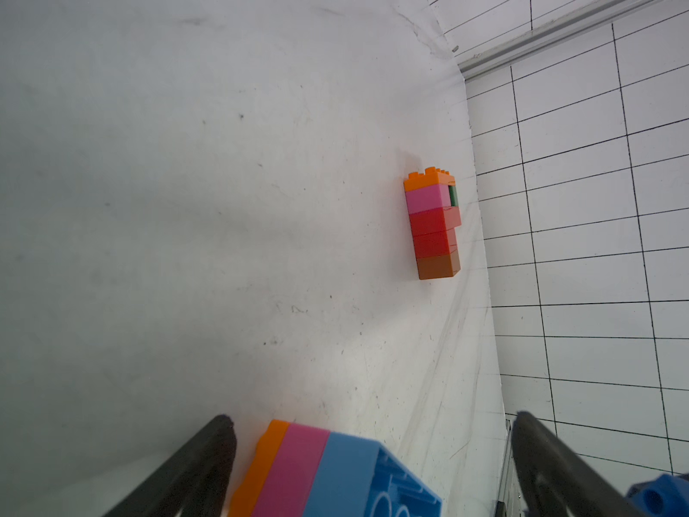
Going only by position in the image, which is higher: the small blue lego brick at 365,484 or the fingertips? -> The fingertips.
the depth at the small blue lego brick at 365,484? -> 3.4 inches.
